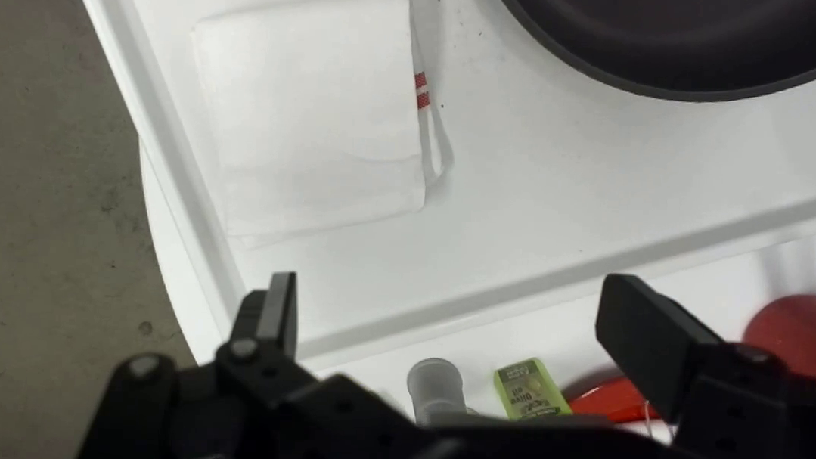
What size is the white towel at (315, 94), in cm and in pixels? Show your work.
Actual size ≈ 15.6 cm
Edge pixels: (300, 2), (338, 226)
Size in the image = √((338 - 300)² + (226 - 2)²) = 227 px
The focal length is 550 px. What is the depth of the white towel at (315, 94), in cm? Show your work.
Distance = focal length · actual size / size in the image = 550 · 15.6 / 227 = 37.8 cm
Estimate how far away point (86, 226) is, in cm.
118.3
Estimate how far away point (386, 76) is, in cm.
36.8
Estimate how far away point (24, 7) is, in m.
1.065
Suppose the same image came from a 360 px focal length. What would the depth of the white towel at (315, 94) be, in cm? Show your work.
Distance = focal length · actual size / size in the image = 360 · 15.6 / 227 = 24.7 cm
